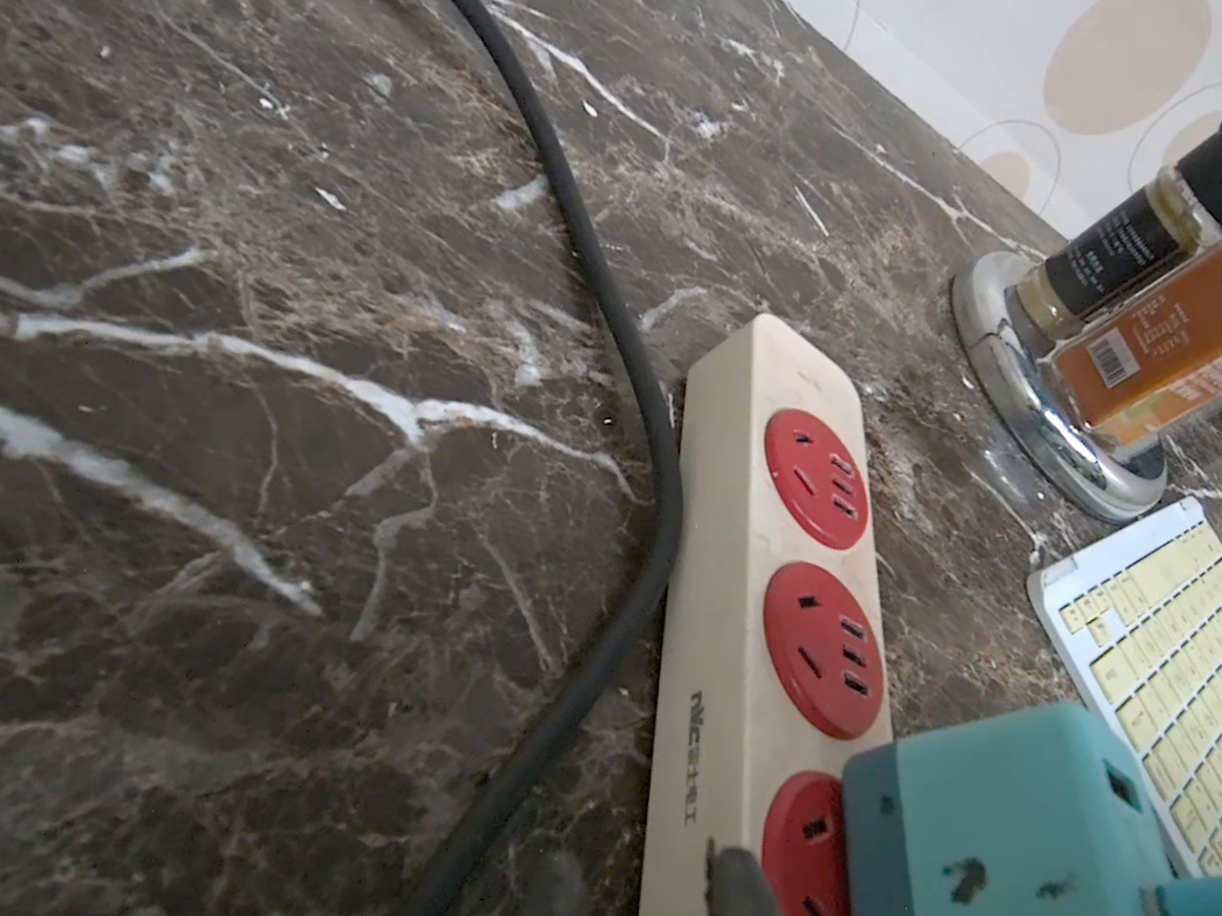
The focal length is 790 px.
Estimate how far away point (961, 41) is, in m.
0.54
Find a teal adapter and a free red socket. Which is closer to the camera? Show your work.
Teal adapter: at (1005, 853), depth ≈ 12.2 cm
Free red socket: at (810, 463), depth ≈ 20.0 cm
Comparison: 12.2 < 20.0
Answer: teal adapter
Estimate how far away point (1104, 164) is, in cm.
61.1
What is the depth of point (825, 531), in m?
0.19
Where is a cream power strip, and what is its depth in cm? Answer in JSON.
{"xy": [771, 677], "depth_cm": 15.7}
